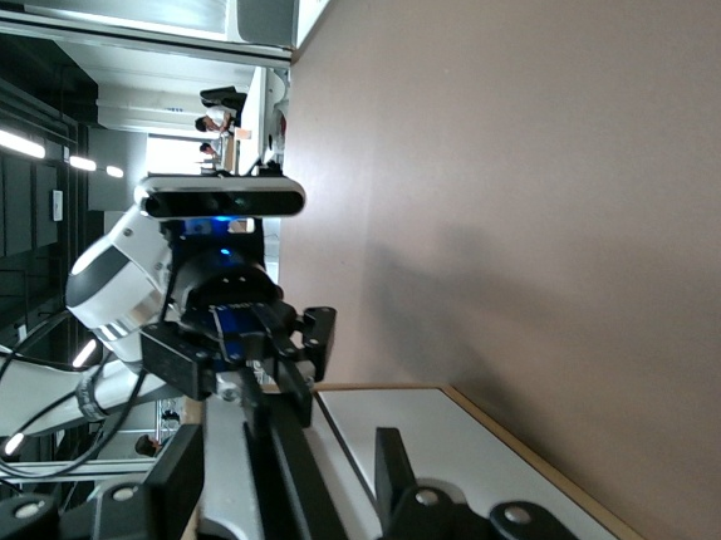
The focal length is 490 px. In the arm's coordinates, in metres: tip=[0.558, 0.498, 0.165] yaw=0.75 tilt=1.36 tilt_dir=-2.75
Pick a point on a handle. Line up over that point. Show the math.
Handle: pixel (294, 485)
Spot straight below the gripper: (680, 431)
Error right in the picture ≈ -0.017 m
Error up in the picture ≈ -0.014 m
Picture right, in the arm's axes = (cos(yaw), sin(yaw)) = (cos(0.75), sin(0.75)) = (0.732, 0.682)
Picture up, in the arm's axes = (-sin(yaw), cos(yaw)) = (-0.682, 0.732)
Move = error right · picture right + error up · picture up = -0.017 · (0.732, 0.682) + (-0.014) · (-0.682, 0.732) = (-0.003, -0.022) m
New position = tip + move = (0.558, 0.498) + (-0.003, -0.022) = (0.555, 0.476) m
Distance to move = √((-0.003)² + (-0.022)²) = 0.022 m
Already lined up (within 0.02 m)? 0.022 ≥ 0.02, so no
